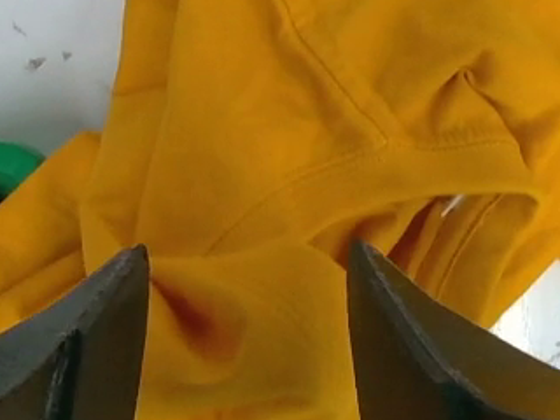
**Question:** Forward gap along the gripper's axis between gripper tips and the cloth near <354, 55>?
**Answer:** 10.3 cm from the fingertips.

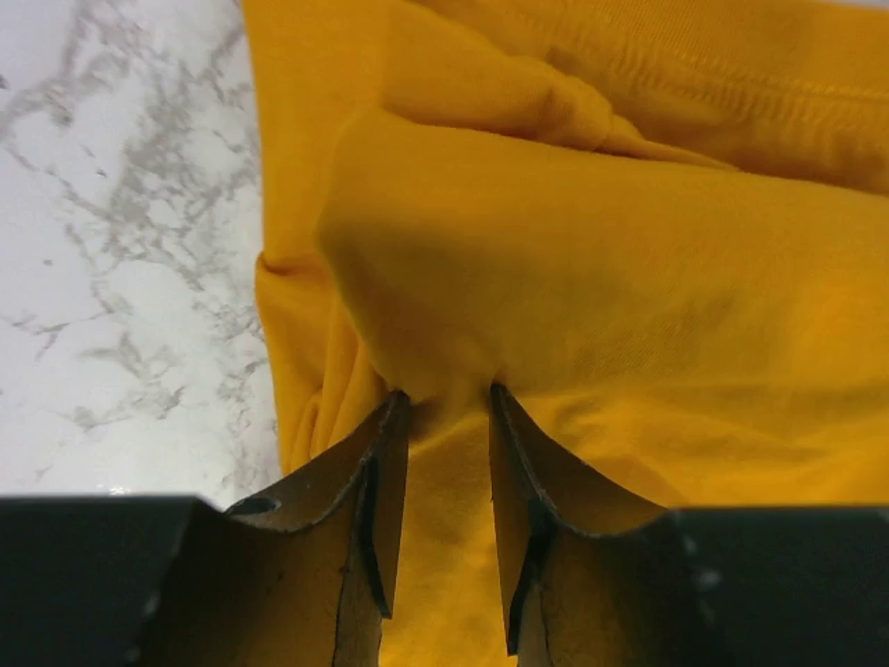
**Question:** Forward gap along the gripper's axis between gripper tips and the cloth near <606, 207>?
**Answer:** 2.7 cm from the fingertips.

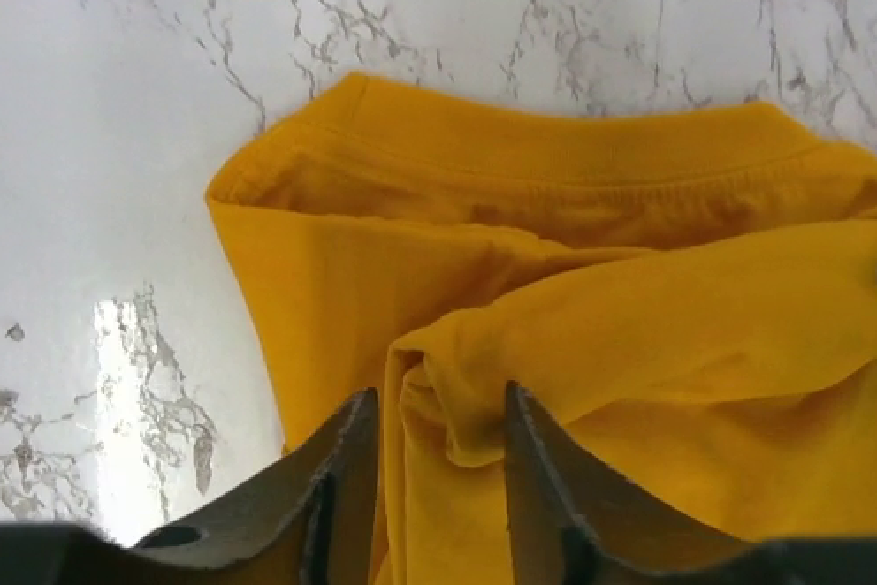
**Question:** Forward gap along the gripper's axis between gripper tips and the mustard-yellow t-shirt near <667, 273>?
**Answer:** 3.5 cm from the fingertips.

